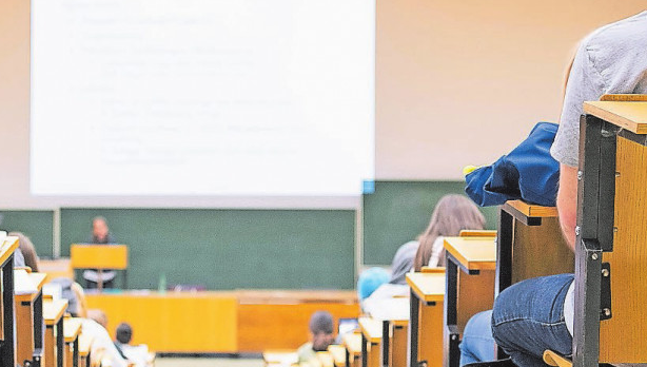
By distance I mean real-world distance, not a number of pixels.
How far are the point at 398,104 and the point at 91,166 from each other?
285 centimetres

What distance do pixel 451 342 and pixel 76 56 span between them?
24.8 ft

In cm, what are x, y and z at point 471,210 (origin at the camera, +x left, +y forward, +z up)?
(-54, 422, -10)

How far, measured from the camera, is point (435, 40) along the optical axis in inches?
415

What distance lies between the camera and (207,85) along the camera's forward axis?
9818 mm

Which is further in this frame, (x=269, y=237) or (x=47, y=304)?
(x=269, y=237)

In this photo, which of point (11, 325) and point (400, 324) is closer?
point (11, 325)

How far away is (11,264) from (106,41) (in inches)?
279

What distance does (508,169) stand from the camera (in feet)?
7.65

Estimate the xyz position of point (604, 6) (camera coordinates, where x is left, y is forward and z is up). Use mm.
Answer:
(-2544, 10625, 1602)

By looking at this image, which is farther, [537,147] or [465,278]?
[465,278]

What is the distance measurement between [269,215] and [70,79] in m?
2.16

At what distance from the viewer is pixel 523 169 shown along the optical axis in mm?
2287

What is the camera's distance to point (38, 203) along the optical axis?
33.6ft

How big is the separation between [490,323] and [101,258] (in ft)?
26.6

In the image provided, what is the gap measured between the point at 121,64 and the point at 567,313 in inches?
320

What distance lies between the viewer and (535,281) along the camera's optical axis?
7.20ft

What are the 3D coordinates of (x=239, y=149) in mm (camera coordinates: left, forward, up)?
(722, 9876, 295)

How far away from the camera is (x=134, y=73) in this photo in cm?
974

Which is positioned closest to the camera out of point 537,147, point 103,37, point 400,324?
point 537,147

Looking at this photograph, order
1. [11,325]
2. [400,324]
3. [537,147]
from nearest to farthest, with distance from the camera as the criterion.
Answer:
[537,147]
[11,325]
[400,324]

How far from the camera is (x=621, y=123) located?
5.29 ft

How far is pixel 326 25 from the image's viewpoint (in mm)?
9976
